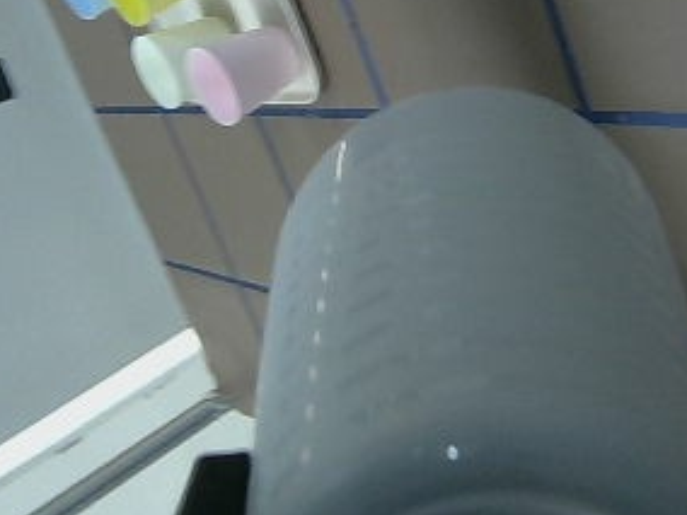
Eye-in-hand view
(1) I'm curious how wide the cup at <240, 73> is.
1. 0.065 meters 2. 0.042 meters
Solution: 1.
(2) depth from camera for the cup at <240, 73>
1. 1.687 meters 2. 0.990 meters
Solution: 2.
(3) how big is the cup at <240, 73> lengthwise
1. 0.203 meters 2. 0.102 meters
Solution: 2.
